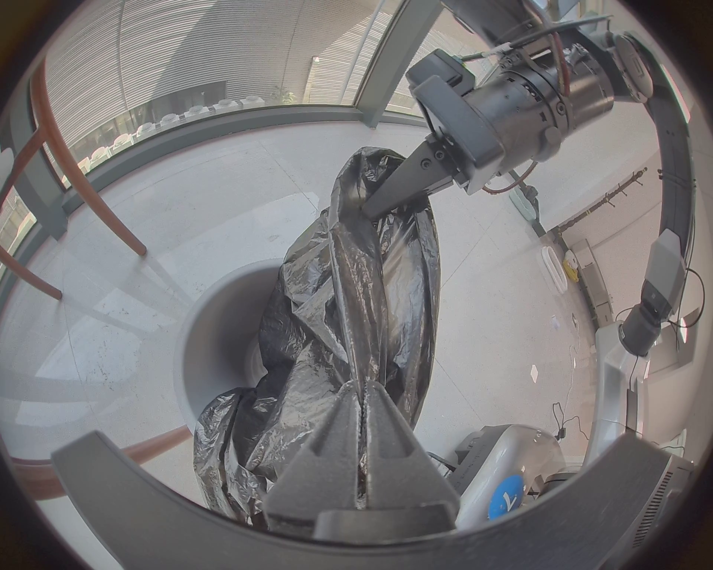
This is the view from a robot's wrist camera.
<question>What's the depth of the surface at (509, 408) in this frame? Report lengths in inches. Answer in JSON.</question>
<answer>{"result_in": 20.8}</answer>
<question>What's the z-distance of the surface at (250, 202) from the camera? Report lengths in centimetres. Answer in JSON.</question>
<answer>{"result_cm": 47.8}</answer>
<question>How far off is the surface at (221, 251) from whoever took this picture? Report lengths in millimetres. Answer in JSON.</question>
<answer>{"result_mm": 410}</answer>
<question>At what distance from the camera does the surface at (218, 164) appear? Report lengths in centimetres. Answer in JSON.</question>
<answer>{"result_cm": 47.7}</answer>
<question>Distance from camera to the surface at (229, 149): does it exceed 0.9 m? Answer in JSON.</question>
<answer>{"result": false}</answer>
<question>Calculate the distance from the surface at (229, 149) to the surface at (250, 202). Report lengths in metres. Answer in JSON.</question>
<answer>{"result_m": 0.283}</answer>
